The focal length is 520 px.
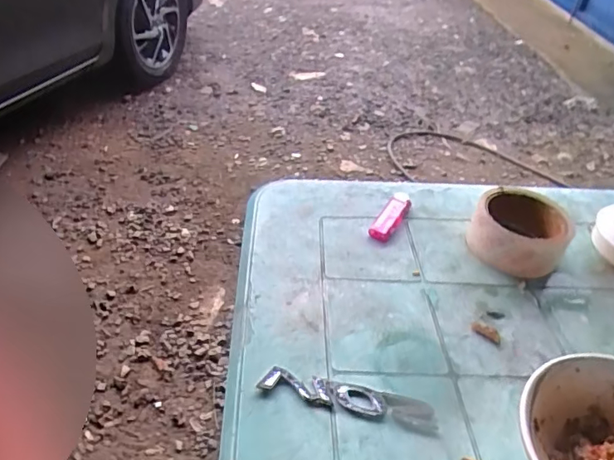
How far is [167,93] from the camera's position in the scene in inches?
90.02

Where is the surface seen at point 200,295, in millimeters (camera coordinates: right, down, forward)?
(-290, 178, 1391)

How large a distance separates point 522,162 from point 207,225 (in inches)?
51.36

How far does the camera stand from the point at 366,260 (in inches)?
20.96

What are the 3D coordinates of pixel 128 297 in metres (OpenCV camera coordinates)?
(-0.479, 0.182, 1.361)

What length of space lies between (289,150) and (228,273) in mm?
705

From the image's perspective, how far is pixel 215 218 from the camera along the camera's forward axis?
163.8cm

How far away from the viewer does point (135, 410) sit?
112.1cm

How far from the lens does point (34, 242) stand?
1.487 meters

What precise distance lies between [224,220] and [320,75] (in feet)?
4.384

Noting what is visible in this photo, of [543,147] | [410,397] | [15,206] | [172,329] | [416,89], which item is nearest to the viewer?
[410,397]

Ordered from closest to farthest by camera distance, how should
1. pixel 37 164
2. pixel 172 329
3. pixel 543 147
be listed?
pixel 172 329 < pixel 37 164 < pixel 543 147

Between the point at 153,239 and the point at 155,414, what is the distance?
0.573 m

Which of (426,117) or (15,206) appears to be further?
(426,117)

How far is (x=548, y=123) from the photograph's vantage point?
2444 mm

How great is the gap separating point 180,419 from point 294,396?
0.810m

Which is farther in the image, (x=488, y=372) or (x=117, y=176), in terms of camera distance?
(x=117, y=176)

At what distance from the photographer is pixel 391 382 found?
1.376ft

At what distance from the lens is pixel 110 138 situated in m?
1.976

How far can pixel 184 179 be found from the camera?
177.0 cm

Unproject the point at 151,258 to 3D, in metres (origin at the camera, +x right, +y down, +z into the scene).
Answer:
(-0.449, 0.081, 1.471)

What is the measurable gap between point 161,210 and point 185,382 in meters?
0.642

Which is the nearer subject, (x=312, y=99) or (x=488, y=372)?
(x=488, y=372)
